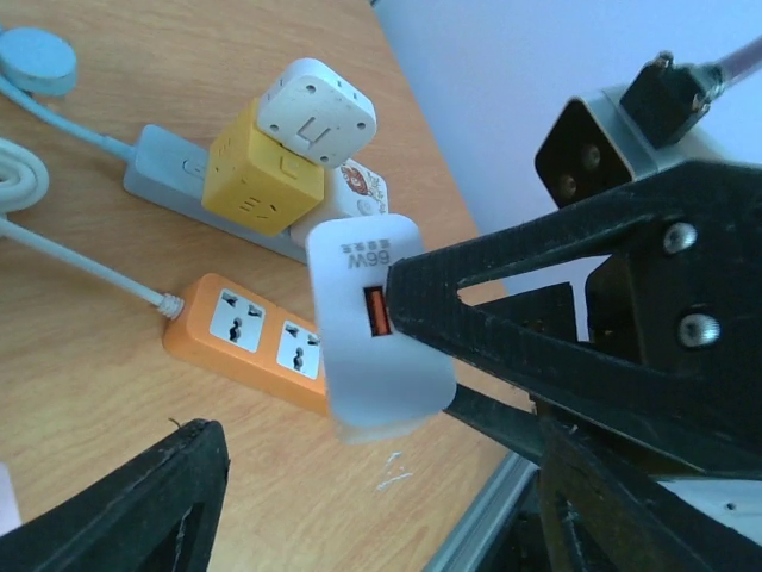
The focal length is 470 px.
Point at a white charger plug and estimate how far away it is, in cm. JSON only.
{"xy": [313, 112], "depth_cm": 28.0}
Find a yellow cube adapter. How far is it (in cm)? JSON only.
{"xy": [260, 185], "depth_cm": 29.4}
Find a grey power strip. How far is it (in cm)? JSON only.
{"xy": [164, 172], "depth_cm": 30.2}
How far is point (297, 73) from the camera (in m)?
0.26
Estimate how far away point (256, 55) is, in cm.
46.4
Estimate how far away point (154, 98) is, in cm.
35.2
